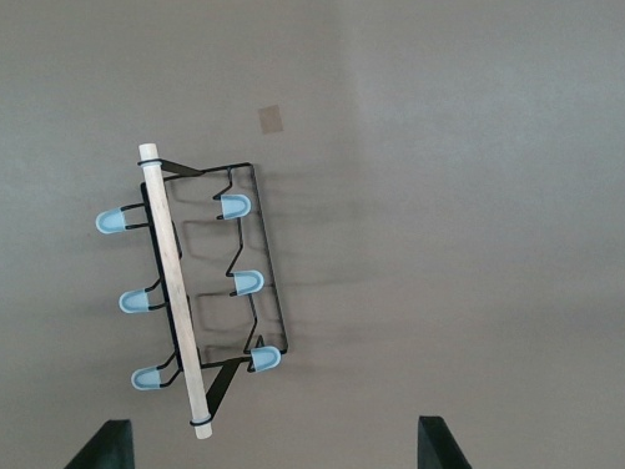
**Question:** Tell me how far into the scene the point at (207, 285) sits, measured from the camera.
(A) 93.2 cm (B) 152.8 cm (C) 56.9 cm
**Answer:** C

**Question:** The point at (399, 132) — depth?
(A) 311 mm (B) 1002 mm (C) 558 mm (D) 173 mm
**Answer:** C

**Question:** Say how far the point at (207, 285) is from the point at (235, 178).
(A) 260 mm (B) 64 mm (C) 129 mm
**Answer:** C

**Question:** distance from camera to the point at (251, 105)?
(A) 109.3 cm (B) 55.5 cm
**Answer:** B

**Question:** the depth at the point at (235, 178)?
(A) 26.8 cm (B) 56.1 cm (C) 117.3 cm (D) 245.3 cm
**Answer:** B

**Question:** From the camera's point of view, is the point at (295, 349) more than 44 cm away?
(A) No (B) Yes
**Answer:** B

